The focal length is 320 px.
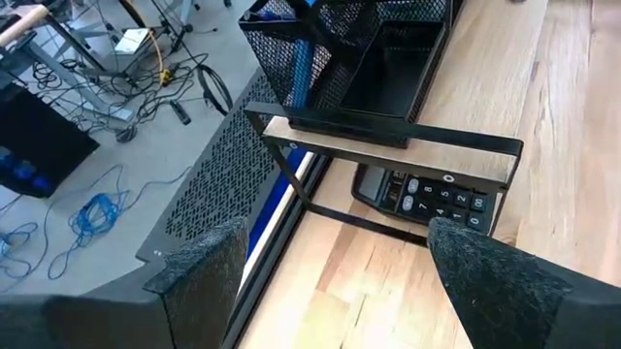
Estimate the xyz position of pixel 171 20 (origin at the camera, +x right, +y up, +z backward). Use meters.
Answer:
(-1.186, 1.313, -2.605)

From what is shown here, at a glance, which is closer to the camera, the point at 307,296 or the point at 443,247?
the point at 443,247

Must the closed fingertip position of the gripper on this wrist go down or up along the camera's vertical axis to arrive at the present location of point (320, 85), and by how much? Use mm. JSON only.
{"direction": "up", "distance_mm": 89}

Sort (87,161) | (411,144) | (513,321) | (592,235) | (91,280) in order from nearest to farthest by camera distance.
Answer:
(513,321) → (411,144) → (592,235) → (91,280) → (87,161)

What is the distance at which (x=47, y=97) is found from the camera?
79.25 inches

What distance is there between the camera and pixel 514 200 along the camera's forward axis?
0.329 meters

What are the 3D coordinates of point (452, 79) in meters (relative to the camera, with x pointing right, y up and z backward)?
(0.113, 0.079, -0.253)

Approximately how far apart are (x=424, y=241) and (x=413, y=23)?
21.2 cm

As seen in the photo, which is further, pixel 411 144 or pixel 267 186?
pixel 267 186

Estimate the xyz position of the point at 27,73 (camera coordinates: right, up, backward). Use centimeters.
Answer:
(-181.5, 66.5, -197.8)

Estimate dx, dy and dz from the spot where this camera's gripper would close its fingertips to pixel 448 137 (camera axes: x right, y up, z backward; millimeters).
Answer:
(72, 44, -80)

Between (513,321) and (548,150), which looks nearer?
(513,321)

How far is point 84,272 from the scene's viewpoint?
1.417m

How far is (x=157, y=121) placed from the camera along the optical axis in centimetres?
192.1

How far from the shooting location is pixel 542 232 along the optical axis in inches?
11.99

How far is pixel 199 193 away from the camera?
0.692 metres

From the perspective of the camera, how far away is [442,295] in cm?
30.1

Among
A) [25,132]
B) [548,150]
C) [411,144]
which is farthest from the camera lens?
[25,132]

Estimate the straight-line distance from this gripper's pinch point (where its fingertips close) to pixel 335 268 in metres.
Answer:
0.252

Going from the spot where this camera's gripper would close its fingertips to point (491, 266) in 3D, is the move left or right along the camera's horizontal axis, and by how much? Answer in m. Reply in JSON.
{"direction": "right", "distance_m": 0.033}

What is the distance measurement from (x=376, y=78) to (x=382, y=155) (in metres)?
0.076

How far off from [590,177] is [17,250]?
2.314m

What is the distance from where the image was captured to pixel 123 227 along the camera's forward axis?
1501mm

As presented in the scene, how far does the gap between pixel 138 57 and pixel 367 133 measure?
8.747ft

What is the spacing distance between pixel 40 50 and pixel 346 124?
2.400 meters

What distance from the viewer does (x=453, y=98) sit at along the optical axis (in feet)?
0.793

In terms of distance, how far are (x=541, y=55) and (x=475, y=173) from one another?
350 millimetres
